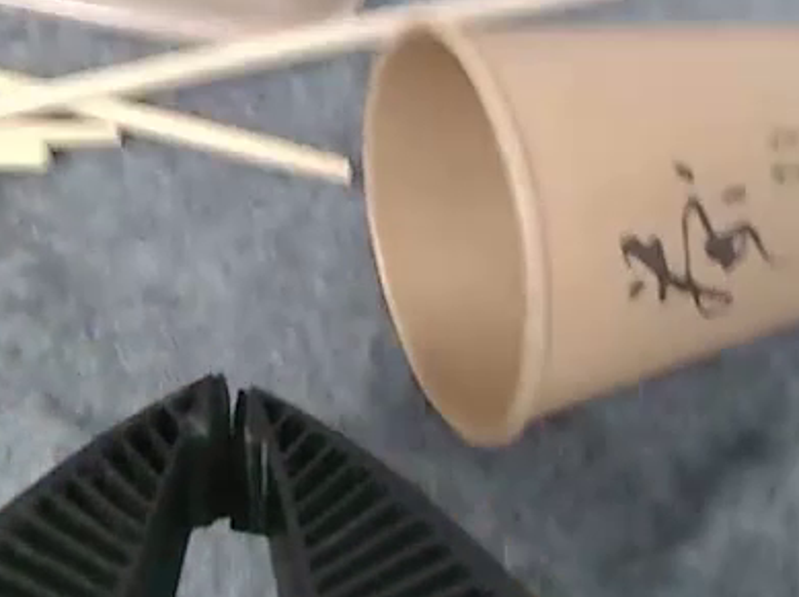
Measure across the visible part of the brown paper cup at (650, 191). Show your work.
Actual size ≈ 5.5 cm
Edges: (649, 29), (652, 372)
Size in the image = √((652 - 649)² + (372 - 29)²) = 343 px
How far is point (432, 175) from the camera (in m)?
0.188
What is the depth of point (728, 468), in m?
0.186
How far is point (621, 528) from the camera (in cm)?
18.2
